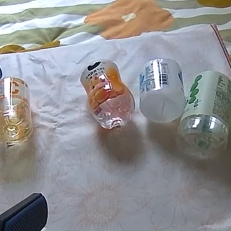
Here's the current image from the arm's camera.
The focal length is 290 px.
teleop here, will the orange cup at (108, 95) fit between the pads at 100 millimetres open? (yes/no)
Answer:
yes
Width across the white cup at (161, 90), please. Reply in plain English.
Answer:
The estimated width of the white cup at (161, 90) is 58 millimetres.
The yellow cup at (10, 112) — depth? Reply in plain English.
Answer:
The distance between the lens and the yellow cup at (10, 112) is 355 millimetres.
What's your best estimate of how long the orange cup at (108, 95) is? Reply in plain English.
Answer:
Lengthwise, the orange cup at (108, 95) comes in at around 96 millimetres.
